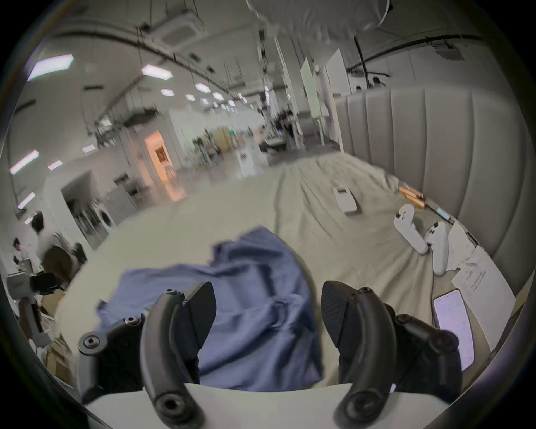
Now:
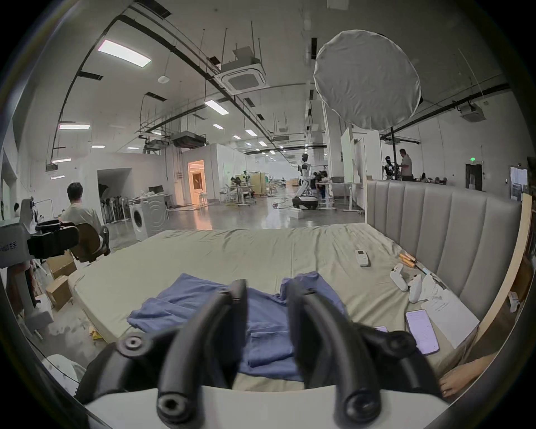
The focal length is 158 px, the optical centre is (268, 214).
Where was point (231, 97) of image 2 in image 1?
[170, 57]
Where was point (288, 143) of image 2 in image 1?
[246, 90]
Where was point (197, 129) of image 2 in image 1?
[145, 103]
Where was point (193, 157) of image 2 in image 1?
[148, 131]
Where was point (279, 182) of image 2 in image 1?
[246, 133]
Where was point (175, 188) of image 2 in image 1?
[139, 170]
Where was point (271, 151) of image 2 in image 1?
[230, 102]
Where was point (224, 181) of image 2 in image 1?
[187, 147]
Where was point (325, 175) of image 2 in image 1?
[290, 114]
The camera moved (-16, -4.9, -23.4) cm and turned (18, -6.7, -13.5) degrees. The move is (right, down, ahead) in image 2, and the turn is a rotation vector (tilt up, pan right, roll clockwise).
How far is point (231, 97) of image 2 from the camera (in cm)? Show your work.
In image 1: (170, 57)
Lens distortion: too large to triangulate
Estimated depth ≈ 396.9 cm
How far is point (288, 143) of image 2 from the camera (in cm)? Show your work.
In image 1: (246, 90)
Lens distortion: too large to triangulate
Estimated depth ≈ 790.4 cm
